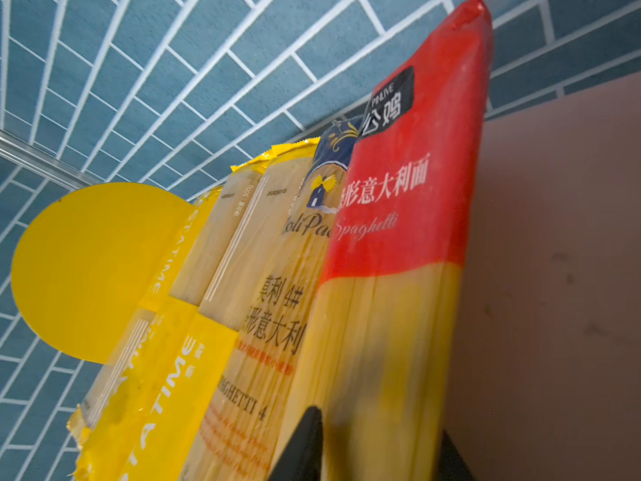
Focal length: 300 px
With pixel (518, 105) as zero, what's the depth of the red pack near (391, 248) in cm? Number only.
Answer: -19.9
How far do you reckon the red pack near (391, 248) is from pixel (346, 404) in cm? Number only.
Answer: 4.4
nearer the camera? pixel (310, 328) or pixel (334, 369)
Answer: pixel (334, 369)
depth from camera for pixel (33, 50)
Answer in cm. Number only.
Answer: 44.0
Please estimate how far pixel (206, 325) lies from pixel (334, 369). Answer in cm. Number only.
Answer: 16.9
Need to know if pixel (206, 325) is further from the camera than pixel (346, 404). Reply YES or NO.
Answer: YES
